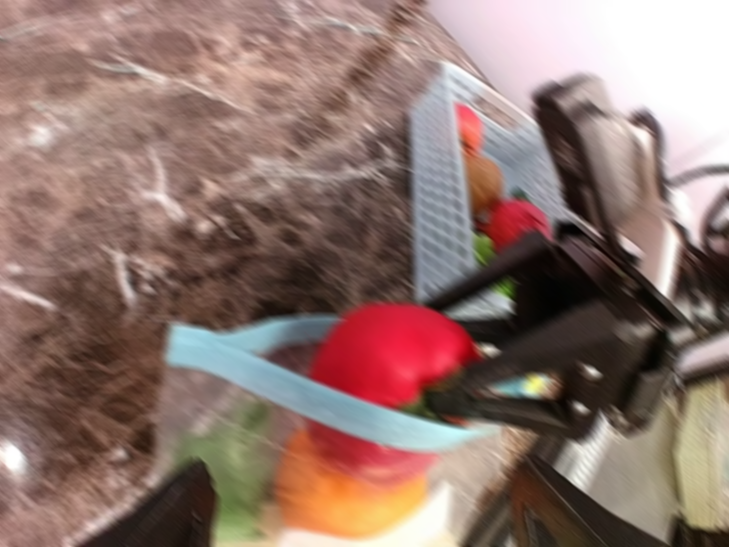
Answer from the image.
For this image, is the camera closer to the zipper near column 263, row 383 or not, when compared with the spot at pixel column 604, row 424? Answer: yes
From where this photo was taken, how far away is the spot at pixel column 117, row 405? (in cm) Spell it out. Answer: twenty centimetres
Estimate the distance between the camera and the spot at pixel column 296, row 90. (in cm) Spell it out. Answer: thirty-seven centimetres
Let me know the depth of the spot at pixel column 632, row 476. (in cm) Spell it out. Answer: forty-five centimetres
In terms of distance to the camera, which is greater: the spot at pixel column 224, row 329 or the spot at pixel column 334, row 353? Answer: the spot at pixel column 224, row 329
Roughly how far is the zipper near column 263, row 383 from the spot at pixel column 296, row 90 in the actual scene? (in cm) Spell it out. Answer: thirty-four centimetres
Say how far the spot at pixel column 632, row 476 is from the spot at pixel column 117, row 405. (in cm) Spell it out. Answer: sixty-seven centimetres
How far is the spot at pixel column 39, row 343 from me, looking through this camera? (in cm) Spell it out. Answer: nineteen centimetres
